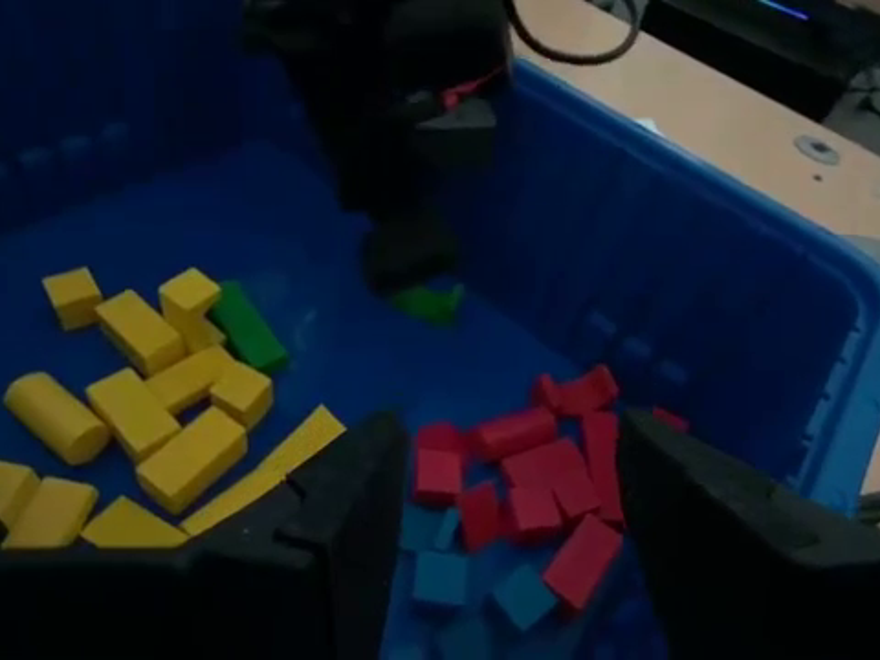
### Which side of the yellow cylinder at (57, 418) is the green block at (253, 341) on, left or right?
right

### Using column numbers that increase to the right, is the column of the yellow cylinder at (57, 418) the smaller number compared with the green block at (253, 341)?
yes

